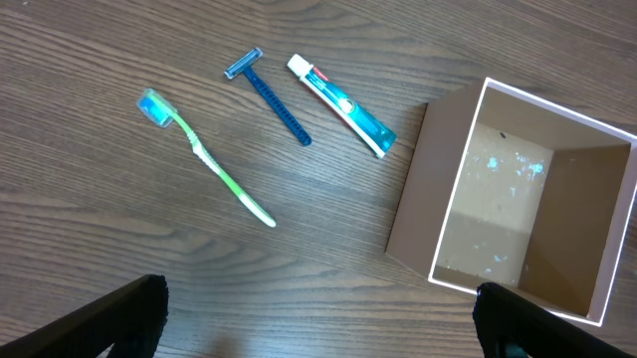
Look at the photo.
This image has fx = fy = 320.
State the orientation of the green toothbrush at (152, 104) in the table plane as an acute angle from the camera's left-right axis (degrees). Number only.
46

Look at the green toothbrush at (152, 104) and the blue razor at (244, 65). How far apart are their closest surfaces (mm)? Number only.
61

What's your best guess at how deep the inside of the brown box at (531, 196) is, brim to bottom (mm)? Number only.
101

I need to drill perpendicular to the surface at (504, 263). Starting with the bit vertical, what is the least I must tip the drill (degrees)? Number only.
0

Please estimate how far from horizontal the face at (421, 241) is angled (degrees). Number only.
89

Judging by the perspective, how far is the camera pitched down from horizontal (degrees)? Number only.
80

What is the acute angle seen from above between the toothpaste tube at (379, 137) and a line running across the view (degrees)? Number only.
41

